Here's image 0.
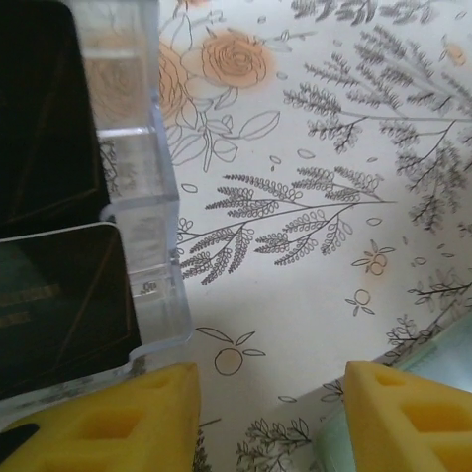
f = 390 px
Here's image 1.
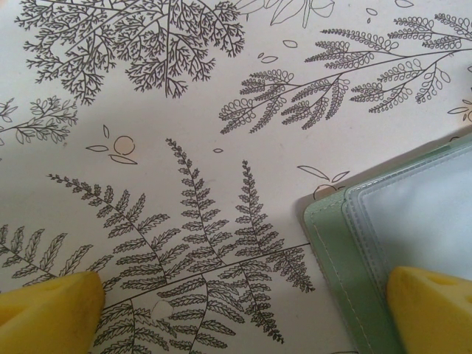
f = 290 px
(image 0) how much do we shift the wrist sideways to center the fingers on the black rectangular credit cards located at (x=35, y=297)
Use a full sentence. The sideways correction needed to align the end effector with the black rectangular credit cards located at (x=35, y=297) is 4.6 centimetres to the left.
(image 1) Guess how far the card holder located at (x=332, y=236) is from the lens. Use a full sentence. The distance between the lens and the card holder located at (x=332, y=236) is 9.8 centimetres.
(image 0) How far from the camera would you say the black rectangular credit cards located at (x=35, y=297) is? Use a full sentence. The image puts the black rectangular credit cards located at (x=35, y=297) at a depth of 7.3 centimetres.
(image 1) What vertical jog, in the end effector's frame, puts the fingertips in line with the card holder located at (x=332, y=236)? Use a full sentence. In the gripper frame, the vertical correction needed to align with the card holder located at (x=332, y=236) is 1.1 centimetres up.
